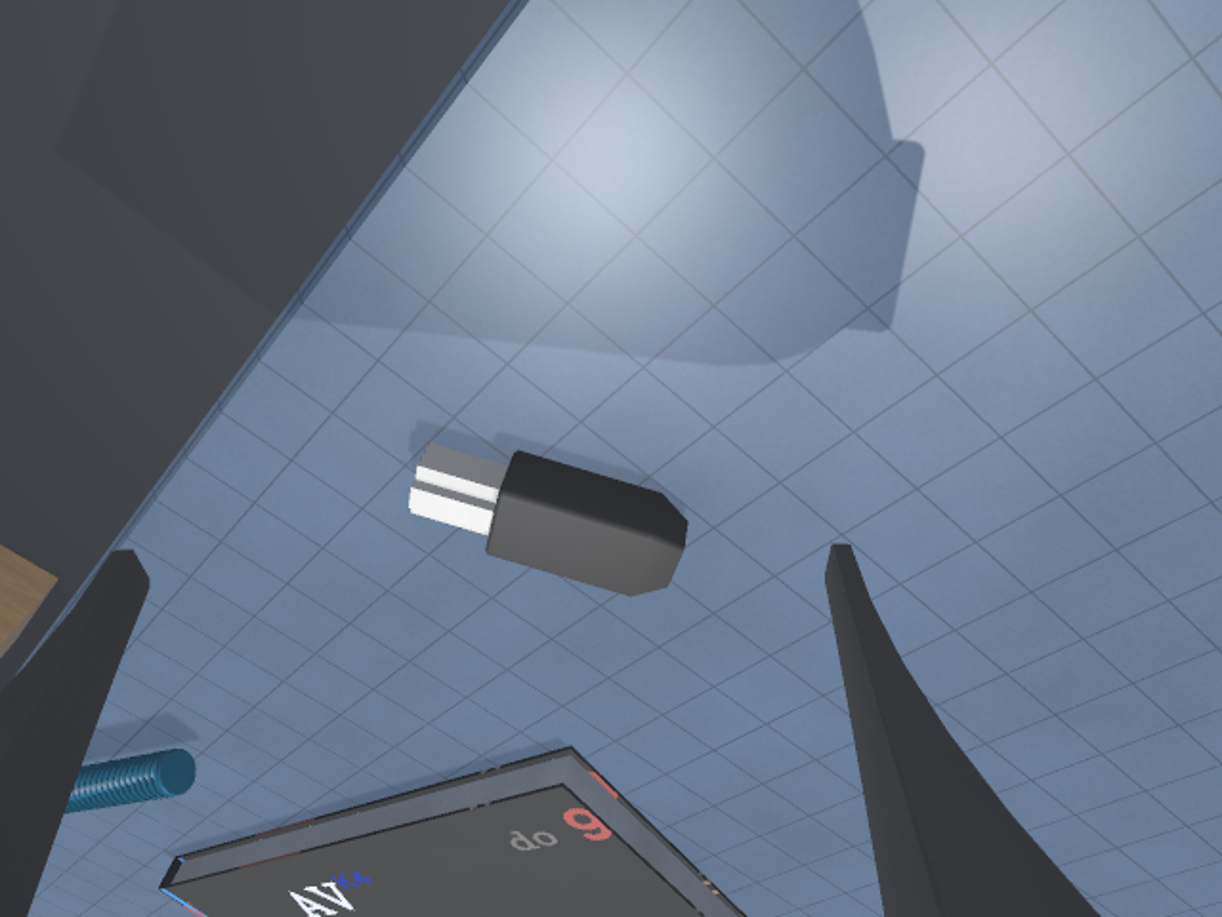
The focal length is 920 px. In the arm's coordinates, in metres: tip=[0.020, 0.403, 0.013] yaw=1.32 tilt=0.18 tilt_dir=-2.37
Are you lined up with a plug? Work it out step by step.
Plug: pixel (556, 518)
Going straight down, the gripper lands at: (558, 364)
Gap right in the picture ≈ 0.002 m
Gap up in the picture ≈ -0.023 m
Picture right, in the arm's axes = (cos(yaw), sin(yaw)) = (cos(1.32), sin(1.32)) = (0.248, 0.969)
Picture up, in the arm's axes = (-sin(yaw), cos(yaw)) = (-0.969, 0.248)
Move = gap right × picture right + gap up × picture up = 0.002 × (0.248, 0.969) + (-0.023) × (-0.969, 0.248) = (0.023, -0.004) m
Goal = tip + move = (0.020, 0.403) + (0.023, -0.004) = (0.043, 0.399) m
Distance to move = √(0.023² + (-0.004)²) = 0.023 m
Lined up (within 0.02 m)? 0.023 ≥ 0.02, so no
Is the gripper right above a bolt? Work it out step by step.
Bolt: pixel (132, 780)
Going straight down, the gripper lands at: (558, 364)
Gap right in the picture ≈ -0.113 m
Gap up in the picture ≈ -0.124 m
Picture right, in the arm's axes = (cos(yaw), sin(yaw)) = (cos(1.32), sin(1.32)) = (0.248, 0.969)
Picture up, in the arm's axes = (-sin(yaw), cos(yaw)) = (-0.969, 0.248)
Move = gap right × picture right + gap up × picture up = -0.113 × (0.248, 0.969) + (-0.124) × (-0.969, 0.248) = (0.092, -0.140) m
Goal = tip + move = (0.020, 0.403) + (0.092, -0.140) = (0.112, 0.263) m
Distance to move = √(0.092² + (-0.140)²) = 0.168 m
Lined up (within 0.02 m)? 0.168 ≥ 0.02, so no
